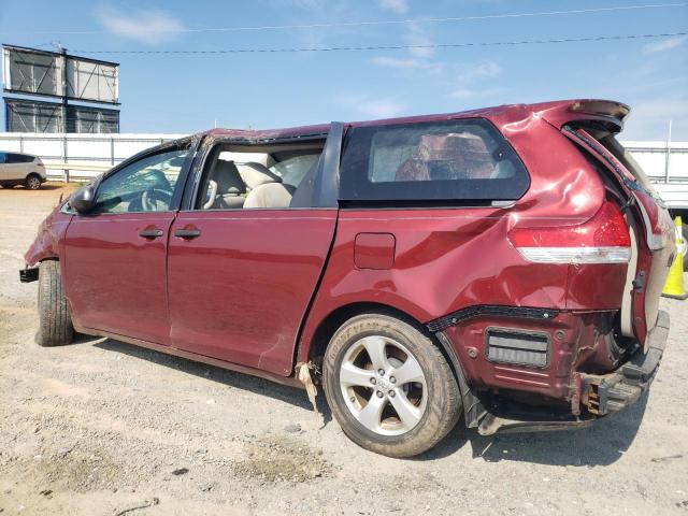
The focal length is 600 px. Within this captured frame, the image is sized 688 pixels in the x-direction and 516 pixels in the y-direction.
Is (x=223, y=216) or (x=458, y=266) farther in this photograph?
(x=223, y=216)

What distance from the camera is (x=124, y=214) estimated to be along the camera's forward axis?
14.2ft

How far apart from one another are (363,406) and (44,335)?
314 centimetres

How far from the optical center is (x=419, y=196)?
2.99 m

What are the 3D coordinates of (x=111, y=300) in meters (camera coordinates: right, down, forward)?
(-1.71, 0.31, 4.38)

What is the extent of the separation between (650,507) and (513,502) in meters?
0.61

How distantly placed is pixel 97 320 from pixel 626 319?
12.0ft

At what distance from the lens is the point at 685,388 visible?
427cm

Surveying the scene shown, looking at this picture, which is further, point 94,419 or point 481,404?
point 94,419

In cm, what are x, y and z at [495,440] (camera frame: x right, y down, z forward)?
(86, 104, 341)

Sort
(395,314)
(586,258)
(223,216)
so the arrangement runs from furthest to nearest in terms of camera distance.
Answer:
(223,216), (395,314), (586,258)

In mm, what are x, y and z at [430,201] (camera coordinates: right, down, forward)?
(430, -281, 2965)

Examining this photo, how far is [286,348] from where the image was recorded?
3.44 m

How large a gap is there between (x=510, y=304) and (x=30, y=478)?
2.46 metres

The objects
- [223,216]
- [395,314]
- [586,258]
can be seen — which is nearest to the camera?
[586,258]

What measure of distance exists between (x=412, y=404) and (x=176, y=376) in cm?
207

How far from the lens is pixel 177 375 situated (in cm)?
443

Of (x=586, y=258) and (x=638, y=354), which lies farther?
(x=638, y=354)

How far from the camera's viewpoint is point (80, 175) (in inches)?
1172

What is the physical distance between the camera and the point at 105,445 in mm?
3295

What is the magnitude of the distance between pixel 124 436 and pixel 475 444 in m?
1.99

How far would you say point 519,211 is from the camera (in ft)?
8.86

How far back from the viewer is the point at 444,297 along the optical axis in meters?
2.84
